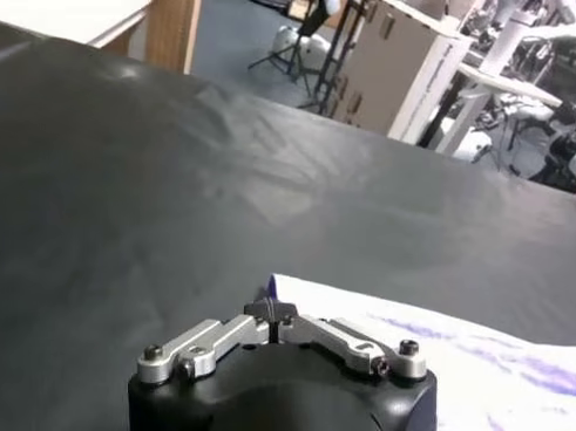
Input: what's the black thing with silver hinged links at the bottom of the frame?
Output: It's the robot's gripper, with its fingers meeting at the tip.
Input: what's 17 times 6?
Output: 17 times 6 is 102.
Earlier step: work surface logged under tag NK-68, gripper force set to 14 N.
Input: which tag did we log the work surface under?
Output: The work surface was logged under tag NK-68.
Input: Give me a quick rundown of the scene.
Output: A gripper is reaching over a table with a dark, slightly wrinkled surface, and its fingertips are at the edge of a white piece with purple-blue marks. Behind the table there's a cardboard box, a stand and a cluttered floor area with assorted equipment.
Input: How do the surface at <454, 342> and the surface at <237, 169> compare, which is closer to the camera?
Output: The surface at <454, 342>.
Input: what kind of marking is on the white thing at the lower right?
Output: Smudgy purple-blue streaks.
Input: What's the range from the camera to the spot at <489, 370>? In inches, please.
Output: 10.6 inches.
